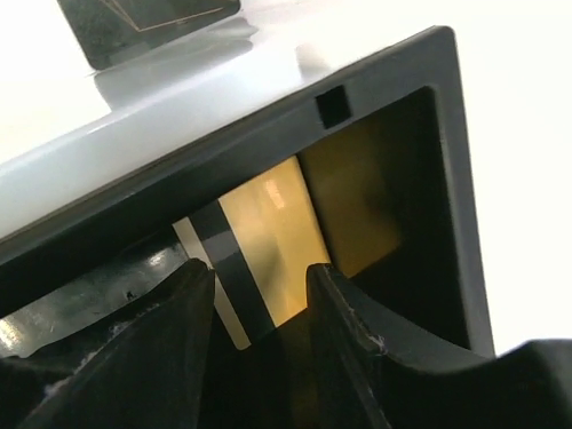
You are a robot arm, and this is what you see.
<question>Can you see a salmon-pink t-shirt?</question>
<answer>no</answer>
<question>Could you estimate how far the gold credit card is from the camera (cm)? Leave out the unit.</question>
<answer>17.3</answer>
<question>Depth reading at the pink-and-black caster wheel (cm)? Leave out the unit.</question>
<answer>not in view</answer>
